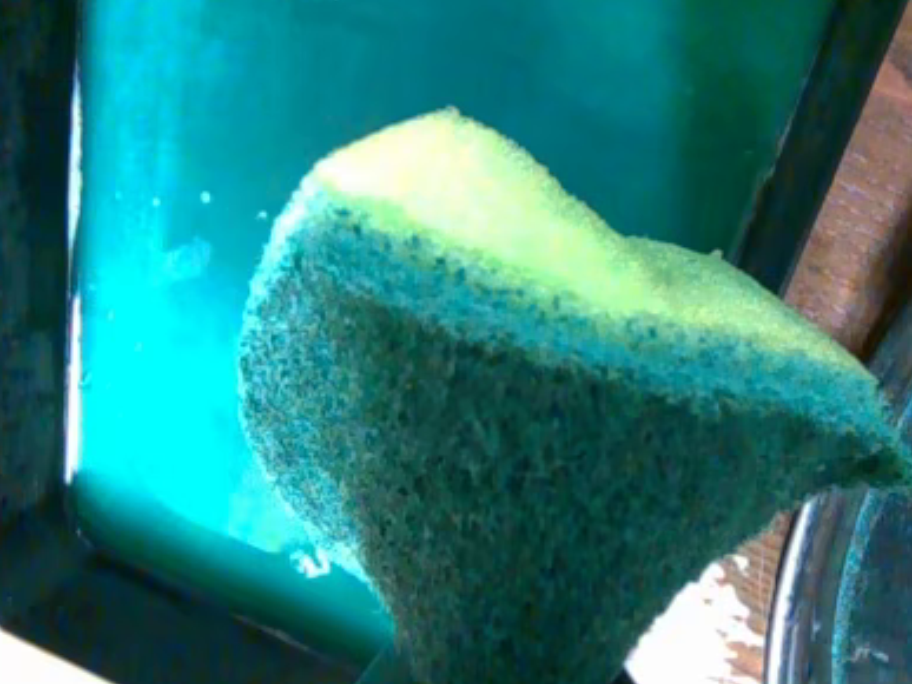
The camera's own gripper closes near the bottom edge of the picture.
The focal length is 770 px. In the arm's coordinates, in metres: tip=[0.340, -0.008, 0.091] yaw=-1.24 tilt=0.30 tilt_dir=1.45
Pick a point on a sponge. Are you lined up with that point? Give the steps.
Sponge: at (547, 409)
Where the gripper would land: (489, 659)
Gap right in the picture ≈ 0.010 m
Gap up in the picture ≈ 0.041 m
Picture right, in the arm's axes = (cos(yaw), sin(yaw)) = (cos(-1.24), sin(-1.24)) = (0.325, -0.946)
Picture up, in the arm's axes = (-sin(yaw), cos(yaw)) = (0.946, 0.325)
Move = gap right * picture right + gap up * picture up = 0.010 * (0.325, -0.946) + 0.041 * (0.946, 0.325) = (0.042, 0.004) m
Goal = tip + move = (0.340, -0.008) + (0.042, 0.004) = (0.382, -0.004) m
Distance to move = sqrt(0.042^2 + 0.004^2) = 0.042 m
Lined up (within 0.02 m)? 0.042 >= 0.02, so no
